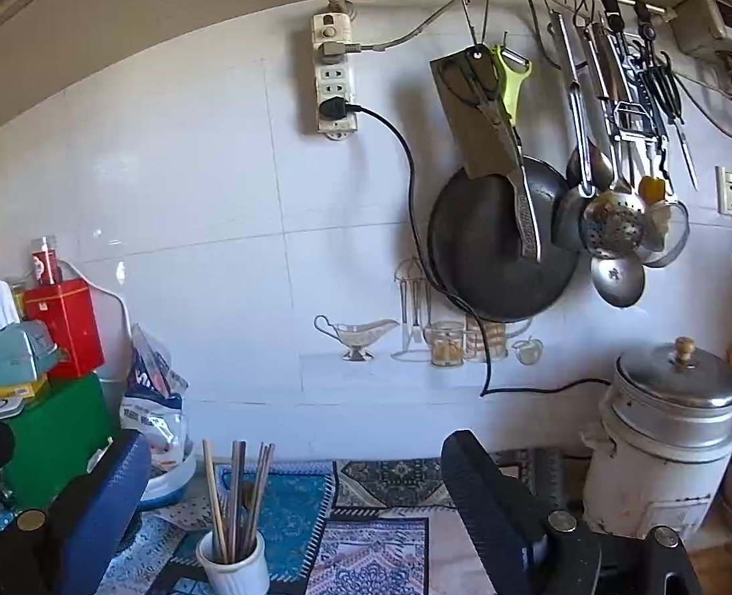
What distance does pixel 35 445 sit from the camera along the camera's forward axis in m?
0.474

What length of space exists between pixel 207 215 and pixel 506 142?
466 mm

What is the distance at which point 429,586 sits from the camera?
458 mm

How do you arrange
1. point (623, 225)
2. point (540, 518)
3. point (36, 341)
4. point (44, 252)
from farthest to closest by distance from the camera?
point (44, 252) > point (36, 341) > point (623, 225) > point (540, 518)

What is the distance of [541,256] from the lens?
0.517 meters

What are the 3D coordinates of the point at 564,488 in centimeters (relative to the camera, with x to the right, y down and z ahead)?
(34.6, 30.4, 57.5)

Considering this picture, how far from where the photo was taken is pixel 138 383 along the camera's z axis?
575 millimetres

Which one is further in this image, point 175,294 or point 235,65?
point 175,294

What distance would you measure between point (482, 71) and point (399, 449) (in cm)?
60.5

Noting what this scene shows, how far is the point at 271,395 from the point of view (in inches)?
26.94

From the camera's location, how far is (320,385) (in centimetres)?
67.1

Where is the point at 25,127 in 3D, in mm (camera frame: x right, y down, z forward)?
(-721, -406, 612)

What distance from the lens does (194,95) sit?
22.85 inches

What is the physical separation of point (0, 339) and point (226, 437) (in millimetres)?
474

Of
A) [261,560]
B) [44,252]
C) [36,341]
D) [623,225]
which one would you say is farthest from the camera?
[44,252]

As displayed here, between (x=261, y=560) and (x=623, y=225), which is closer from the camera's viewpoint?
(x=261, y=560)

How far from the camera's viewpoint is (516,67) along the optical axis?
46.5cm

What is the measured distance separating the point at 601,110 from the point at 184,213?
0.663 meters

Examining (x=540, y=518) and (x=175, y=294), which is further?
(x=175, y=294)

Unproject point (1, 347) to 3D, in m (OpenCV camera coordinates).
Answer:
(-0.623, 0.075, 0.496)

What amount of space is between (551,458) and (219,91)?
82.9 centimetres

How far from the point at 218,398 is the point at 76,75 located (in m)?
0.698

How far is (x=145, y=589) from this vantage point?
0.420 metres
